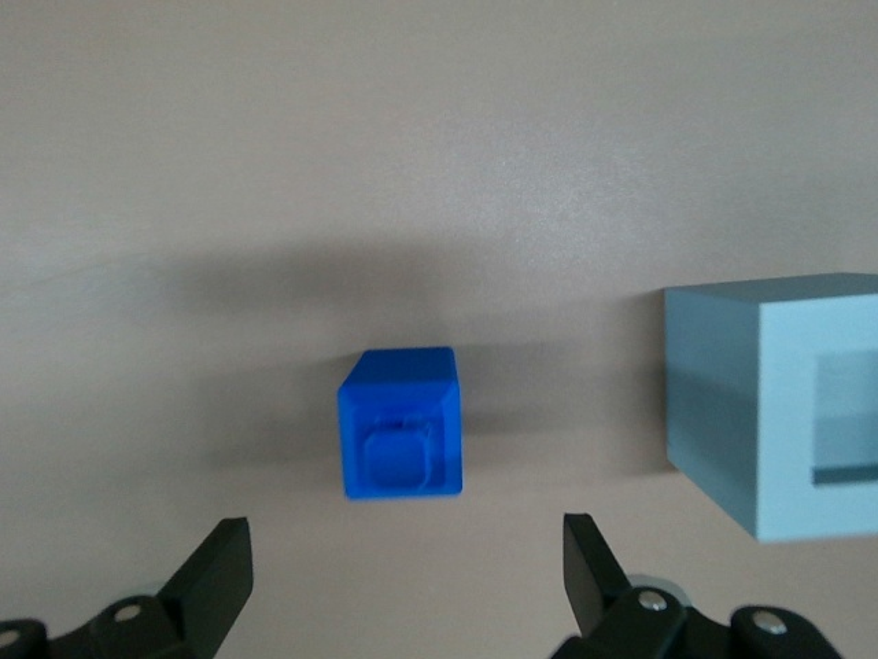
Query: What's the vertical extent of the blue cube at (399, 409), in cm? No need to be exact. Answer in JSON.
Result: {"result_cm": 8}
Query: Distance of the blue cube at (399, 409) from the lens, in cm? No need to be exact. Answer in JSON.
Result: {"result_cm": 19}
